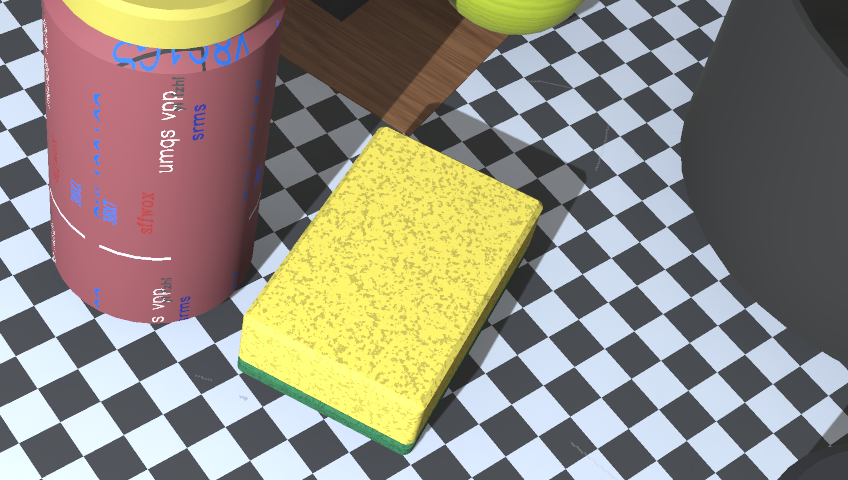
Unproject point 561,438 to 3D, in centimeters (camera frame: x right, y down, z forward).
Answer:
(4.7, 6.8, 52.6)

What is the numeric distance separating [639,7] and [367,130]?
147 mm

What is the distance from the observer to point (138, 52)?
42.0 centimetres

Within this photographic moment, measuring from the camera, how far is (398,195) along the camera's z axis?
537 millimetres

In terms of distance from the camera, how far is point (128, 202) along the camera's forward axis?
46.7 centimetres

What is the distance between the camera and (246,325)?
1.632 feet

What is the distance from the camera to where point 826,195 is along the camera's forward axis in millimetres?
520

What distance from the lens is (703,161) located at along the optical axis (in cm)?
58.6

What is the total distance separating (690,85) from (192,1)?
0.29m

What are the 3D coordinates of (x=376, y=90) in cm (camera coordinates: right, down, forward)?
(-1.9, -5.9, 60.8)

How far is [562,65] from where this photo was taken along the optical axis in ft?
2.08

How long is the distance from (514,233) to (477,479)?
87 mm

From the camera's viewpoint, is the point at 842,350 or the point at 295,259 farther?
the point at 842,350

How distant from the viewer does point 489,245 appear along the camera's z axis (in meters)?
0.53

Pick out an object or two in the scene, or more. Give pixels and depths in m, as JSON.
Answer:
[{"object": "sponge", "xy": [388, 289], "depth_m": 0.512}]

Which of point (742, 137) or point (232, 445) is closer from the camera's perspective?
point (232, 445)

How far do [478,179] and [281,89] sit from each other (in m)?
0.10
